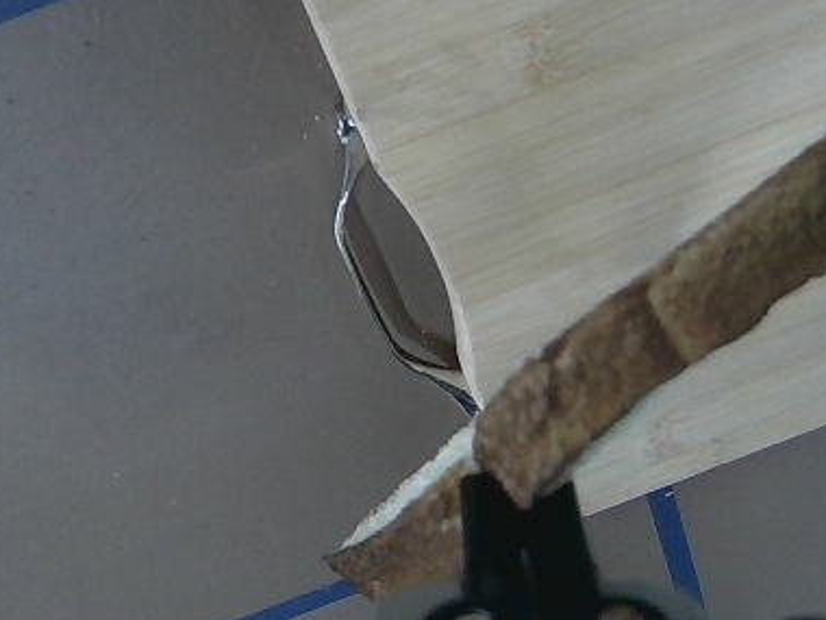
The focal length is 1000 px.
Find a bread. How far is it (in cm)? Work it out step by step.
Position in the image: (807, 216)
Endpoints: (572, 327), (634, 403)
Span in the image = sqrt((634 - 572)^2 + (403 - 327)^2) = 98 px
Real span ≈ 1.4 cm
Depth = focal length * real span / span in the image = 1000 * 1.4 / 98 = 14.3 cm
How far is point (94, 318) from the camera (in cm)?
27.9
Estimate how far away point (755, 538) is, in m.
0.394
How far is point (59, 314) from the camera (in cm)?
27.6
